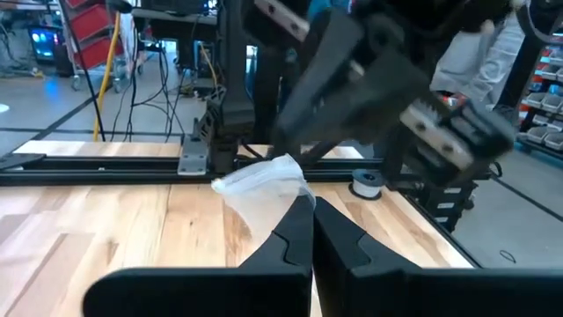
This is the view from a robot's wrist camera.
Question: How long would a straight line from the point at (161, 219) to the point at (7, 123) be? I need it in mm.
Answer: It comes to 2981 millimeters.

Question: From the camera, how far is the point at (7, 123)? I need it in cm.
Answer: It's 242.8 centimeters away.

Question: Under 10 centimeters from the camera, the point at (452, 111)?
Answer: Nope

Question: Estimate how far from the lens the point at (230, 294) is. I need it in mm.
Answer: I'd say 35 millimeters.

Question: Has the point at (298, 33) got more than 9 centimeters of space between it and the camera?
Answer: Yep

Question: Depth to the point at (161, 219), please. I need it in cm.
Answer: The depth is 44.4 centimeters.

